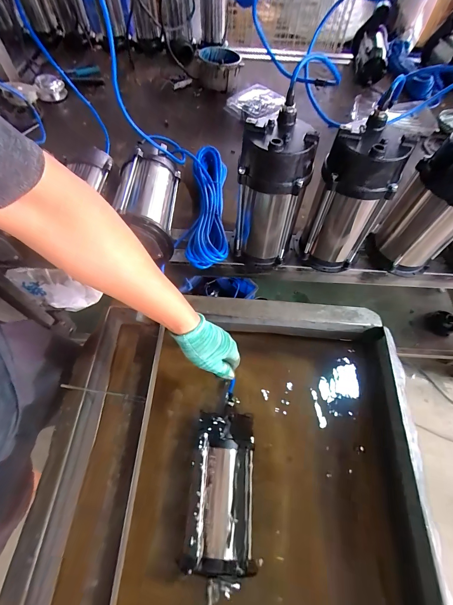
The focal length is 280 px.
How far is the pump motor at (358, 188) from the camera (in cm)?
52.6
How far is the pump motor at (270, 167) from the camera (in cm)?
52.9
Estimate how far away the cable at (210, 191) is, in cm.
67.1
